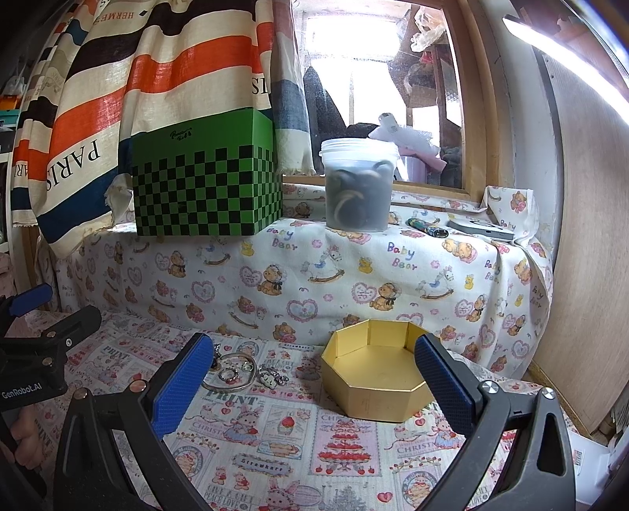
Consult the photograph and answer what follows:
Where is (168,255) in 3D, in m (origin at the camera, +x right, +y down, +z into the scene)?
(-0.189, -0.013, 0.271)

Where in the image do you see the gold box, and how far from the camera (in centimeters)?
(377, 374), 23.0 centimeters

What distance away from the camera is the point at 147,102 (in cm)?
25.0

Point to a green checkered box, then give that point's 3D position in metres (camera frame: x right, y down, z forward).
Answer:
[208,185], at (-0.108, -0.081, 0.219)

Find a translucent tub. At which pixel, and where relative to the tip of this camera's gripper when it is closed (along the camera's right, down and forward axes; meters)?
(359, 185), offset (0.046, -0.121, 0.115)

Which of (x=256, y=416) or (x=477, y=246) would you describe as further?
(x=477, y=246)

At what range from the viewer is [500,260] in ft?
0.740

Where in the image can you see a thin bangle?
(236, 374)

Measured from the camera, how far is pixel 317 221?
316 mm

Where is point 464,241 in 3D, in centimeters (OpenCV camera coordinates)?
(17.1, -2.7, 23.7)

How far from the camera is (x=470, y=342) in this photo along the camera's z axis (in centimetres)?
26.8

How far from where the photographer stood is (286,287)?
0.270 m

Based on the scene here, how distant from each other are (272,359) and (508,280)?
30.3cm

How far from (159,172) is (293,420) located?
28.8 cm

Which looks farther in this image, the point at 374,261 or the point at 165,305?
the point at 165,305

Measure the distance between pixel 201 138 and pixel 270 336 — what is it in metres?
0.246

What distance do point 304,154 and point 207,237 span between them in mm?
153

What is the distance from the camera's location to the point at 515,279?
0.229 metres

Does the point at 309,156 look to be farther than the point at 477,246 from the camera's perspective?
Yes

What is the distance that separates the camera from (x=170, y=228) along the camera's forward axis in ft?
0.788

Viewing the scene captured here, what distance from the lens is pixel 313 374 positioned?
239mm
